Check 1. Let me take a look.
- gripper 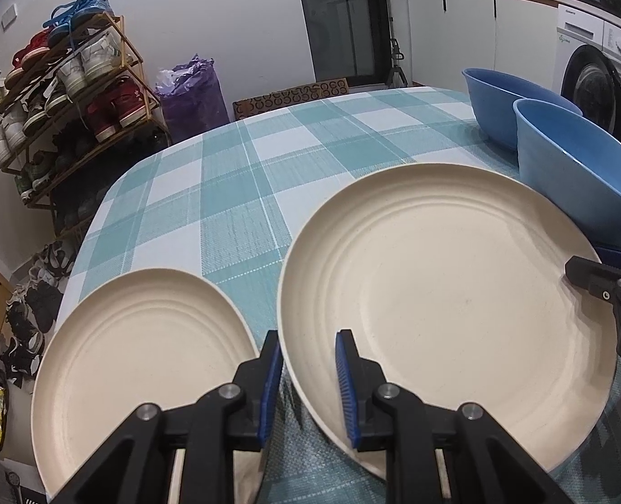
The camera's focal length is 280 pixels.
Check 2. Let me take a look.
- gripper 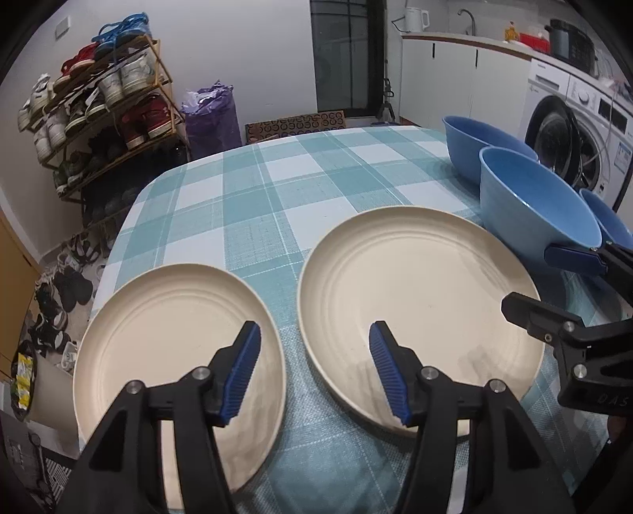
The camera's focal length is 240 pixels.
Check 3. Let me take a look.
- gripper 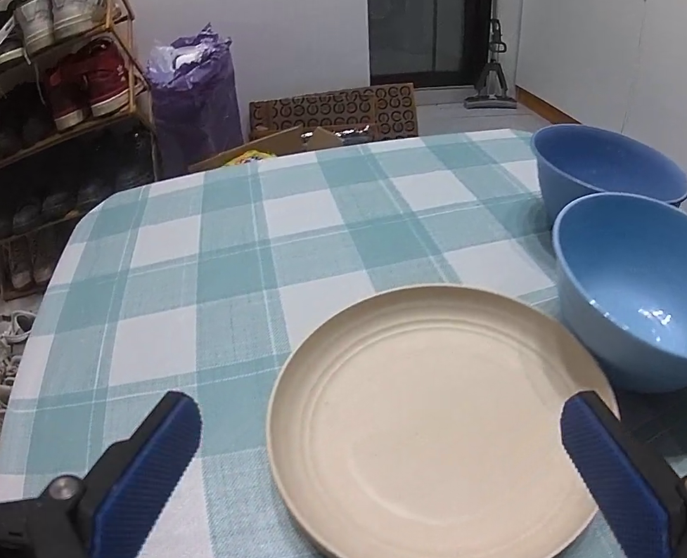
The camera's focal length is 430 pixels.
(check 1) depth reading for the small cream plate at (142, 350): 155 millimeters
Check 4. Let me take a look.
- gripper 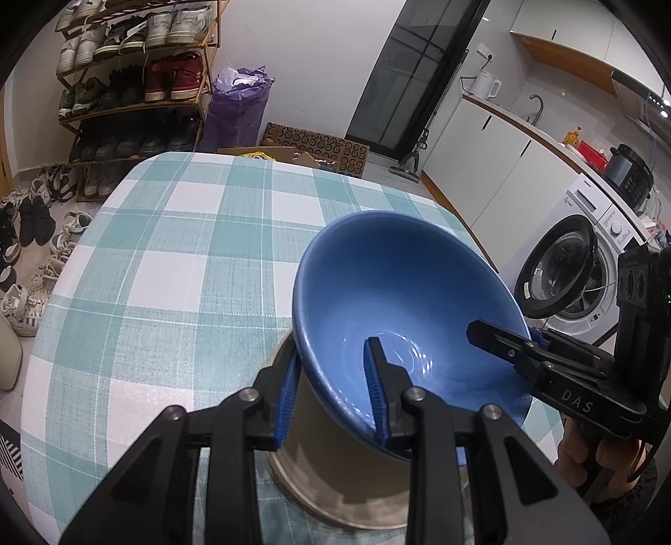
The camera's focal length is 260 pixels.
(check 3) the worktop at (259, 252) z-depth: 408 millimeters
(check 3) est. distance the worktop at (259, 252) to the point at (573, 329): 286 millimeters
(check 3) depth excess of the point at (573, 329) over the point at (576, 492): 52 millimeters
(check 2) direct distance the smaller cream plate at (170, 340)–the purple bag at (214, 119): 771 millimeters
